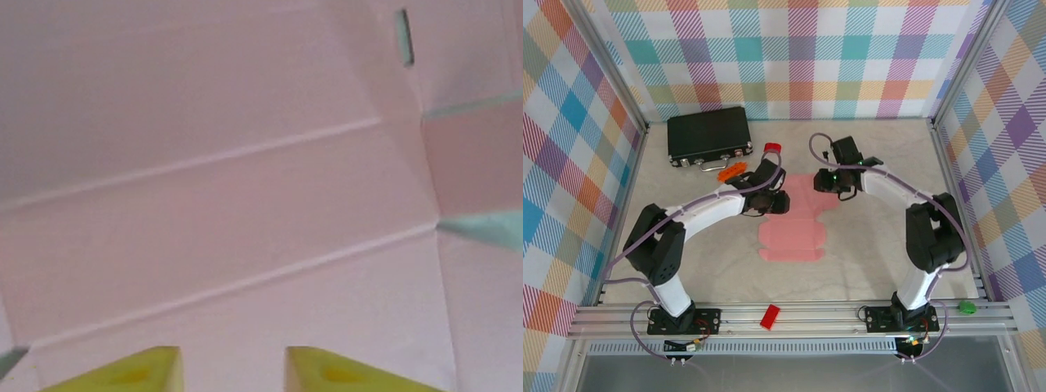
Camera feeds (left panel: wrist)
**Can you tell me the distance from the gripper's fingers to the paper box at (x=209, y=113)?**
0.096 meters.

